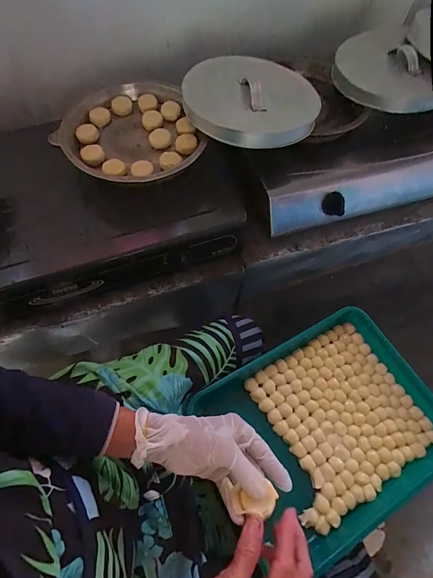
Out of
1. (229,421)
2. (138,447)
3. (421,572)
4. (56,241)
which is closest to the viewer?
(138,447)

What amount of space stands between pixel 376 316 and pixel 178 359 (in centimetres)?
91.1

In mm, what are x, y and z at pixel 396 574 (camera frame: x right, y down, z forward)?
(442, 701, 776)

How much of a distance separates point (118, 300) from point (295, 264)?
39.4 centimetres

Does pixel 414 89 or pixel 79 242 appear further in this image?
pixel 414 89

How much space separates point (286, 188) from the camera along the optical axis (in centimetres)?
59.6

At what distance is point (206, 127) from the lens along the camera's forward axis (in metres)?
0.519

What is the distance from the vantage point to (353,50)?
26.79 inches

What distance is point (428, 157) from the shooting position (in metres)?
0.670

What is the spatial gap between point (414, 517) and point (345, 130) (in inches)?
37.92

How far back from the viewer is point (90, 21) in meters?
0.453

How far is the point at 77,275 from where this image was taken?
0.533 meters

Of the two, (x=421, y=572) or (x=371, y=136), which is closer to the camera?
(x=371, y=136)

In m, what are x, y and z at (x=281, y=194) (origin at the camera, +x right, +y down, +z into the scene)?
(0.124, -0.179, 0.601)

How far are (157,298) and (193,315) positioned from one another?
0.414ft

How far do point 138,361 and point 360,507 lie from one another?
1.268 feet

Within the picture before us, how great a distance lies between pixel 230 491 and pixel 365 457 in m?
0.254

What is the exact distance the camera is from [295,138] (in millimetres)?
552

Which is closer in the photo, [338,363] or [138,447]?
[138,447]

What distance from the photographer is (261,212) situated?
0.609 metres

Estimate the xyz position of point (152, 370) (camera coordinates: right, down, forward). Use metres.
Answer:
(-0.094, 0.121, 0.465)

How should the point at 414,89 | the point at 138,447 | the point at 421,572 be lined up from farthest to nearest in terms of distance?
the point at 421,572 → the point at 414,89 → the point at 138,447

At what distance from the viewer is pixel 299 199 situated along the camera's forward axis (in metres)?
0.610
